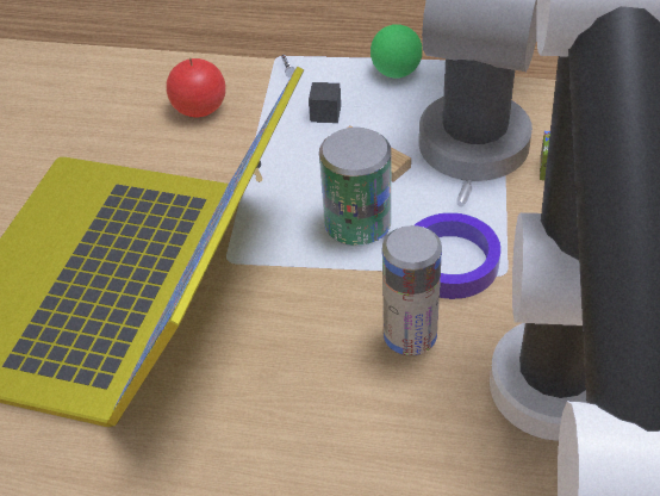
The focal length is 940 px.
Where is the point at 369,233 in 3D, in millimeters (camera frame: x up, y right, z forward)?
(16, 42, 995)

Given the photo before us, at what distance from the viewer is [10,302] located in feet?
3.172

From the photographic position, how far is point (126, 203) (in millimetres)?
1057

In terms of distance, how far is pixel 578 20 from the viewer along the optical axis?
61.2 cm

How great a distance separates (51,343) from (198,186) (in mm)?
251

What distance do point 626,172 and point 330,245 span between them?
1.544ft

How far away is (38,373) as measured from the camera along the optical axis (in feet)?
2.958

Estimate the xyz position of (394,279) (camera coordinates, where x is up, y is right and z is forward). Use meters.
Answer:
(-0.028, 0.058, 0.830)

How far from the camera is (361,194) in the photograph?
0.952 metres

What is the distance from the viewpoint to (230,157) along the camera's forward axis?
1.120 meters

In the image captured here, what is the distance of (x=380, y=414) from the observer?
0.866 metres

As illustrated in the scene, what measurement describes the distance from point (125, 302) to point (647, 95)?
1.868 feet

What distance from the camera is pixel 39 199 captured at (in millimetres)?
1070

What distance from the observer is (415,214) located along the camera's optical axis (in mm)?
1040

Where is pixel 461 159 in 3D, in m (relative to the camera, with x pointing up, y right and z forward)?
(0.099, 0.148, 1.049)
